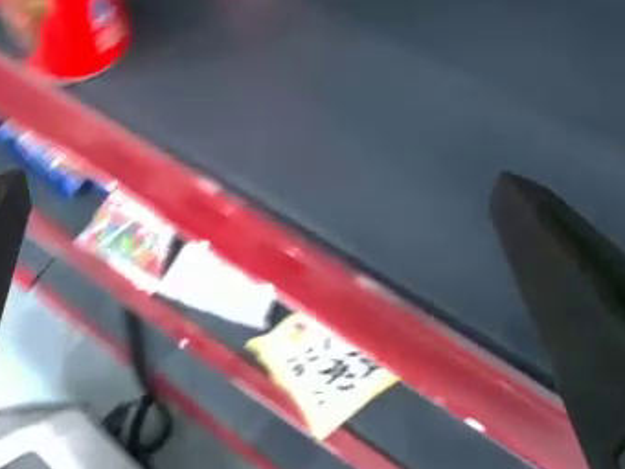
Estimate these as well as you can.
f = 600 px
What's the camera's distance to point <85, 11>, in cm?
Close to 29.2 cm.
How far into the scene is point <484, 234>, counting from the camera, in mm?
Approximately 310 mm.
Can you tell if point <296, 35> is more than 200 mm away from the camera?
yes
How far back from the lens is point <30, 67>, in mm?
Close to 343 mm.
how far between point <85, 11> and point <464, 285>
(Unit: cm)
Around 23.0 cm, point to point.
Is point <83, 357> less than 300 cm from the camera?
yes
